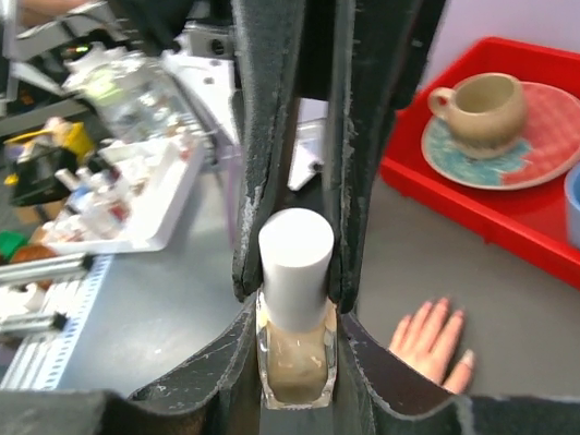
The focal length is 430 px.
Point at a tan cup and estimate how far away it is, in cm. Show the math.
Location: (483, 109)
Edges: (469, 77), (495, 156)
Apparent size = sqrt((495 - 469)^2 + (156 - 77)^2) = 83 px
Physical size: about 11.3 cm
Distance = focal length * physical size / apparent size = 430 * 11.3 / 83 = 58.5 cm
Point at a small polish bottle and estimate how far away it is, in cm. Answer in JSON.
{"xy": [294, 311], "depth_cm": 10.0}
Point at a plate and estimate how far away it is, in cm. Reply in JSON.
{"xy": [556, 140], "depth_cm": 57.9}
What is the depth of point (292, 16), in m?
0.085
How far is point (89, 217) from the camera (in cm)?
73.6
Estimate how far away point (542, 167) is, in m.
0.560
